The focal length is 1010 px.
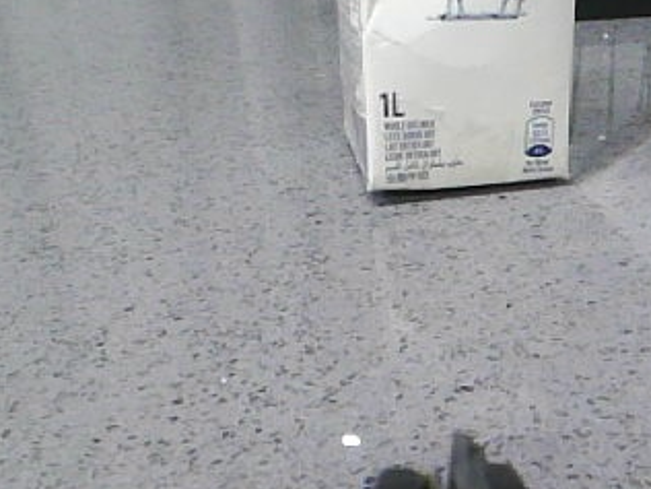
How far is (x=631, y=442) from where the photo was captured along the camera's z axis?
22.4 cm

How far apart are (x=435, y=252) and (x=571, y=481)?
4.72 inches

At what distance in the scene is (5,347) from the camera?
0.957 feet

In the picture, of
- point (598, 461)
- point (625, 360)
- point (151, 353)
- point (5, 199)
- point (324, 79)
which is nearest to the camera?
point (598, 461)

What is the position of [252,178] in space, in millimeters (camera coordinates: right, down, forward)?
(-27, -25, 393)

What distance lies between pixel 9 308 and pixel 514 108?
174mm

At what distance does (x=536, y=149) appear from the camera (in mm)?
354

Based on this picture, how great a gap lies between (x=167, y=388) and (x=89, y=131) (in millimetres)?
220

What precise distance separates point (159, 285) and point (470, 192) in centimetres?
11.7

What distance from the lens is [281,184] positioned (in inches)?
15.12

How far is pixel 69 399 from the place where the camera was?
264 mm

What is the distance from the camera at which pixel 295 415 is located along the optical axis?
0.810 ft

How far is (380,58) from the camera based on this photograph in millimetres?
335

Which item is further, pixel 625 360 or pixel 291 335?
pixel 291 335

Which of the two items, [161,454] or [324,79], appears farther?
[324,79]

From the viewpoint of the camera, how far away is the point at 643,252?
30.9cm

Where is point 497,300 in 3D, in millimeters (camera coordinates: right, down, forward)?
(50, 16, 290)

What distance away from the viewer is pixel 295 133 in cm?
43.5

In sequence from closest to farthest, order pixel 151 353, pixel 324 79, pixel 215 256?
pixel 151 353, pixel 215 256, pixel 324 79

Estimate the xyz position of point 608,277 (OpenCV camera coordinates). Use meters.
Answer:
(0.085, 0.010, 0.297)

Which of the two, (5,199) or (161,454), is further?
(5,199)

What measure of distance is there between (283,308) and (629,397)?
0.10m

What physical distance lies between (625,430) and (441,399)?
0.05 m
